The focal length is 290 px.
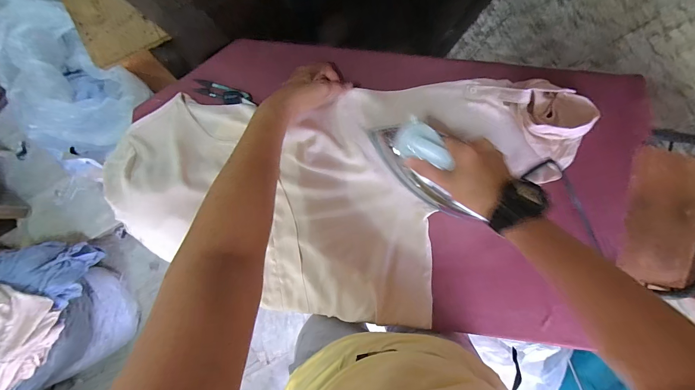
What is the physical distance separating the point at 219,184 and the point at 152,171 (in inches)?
10.49

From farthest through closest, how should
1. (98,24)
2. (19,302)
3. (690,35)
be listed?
(19,302), (98,24), (690,35)

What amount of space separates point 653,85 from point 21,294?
70.16 inches

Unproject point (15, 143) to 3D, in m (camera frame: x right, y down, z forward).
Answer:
(-1.494, -0.230, 1.315)

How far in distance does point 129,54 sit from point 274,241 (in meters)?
0.789

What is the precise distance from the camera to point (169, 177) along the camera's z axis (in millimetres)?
487

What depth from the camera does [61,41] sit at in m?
0.986

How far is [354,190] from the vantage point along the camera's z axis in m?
0.497

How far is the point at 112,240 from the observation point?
4.459ft

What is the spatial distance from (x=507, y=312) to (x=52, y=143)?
144.5cm

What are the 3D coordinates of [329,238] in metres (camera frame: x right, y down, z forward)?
(-0.031, 0.076, 0.507)

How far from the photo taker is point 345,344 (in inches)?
17.95

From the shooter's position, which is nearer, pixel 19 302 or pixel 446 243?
pixel 446 243

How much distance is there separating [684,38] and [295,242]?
72.2 cm

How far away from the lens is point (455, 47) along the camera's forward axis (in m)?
1.073

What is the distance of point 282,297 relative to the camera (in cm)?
51.7

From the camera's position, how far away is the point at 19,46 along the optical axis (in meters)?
0.912

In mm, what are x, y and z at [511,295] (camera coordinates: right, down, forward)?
(292, 180, 519)

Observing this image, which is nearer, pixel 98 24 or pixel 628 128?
pixel 628 128

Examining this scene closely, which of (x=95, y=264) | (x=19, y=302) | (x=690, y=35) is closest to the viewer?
(x=690, y=35)

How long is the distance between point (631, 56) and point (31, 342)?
69.63 inches

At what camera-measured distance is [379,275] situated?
0.503 m
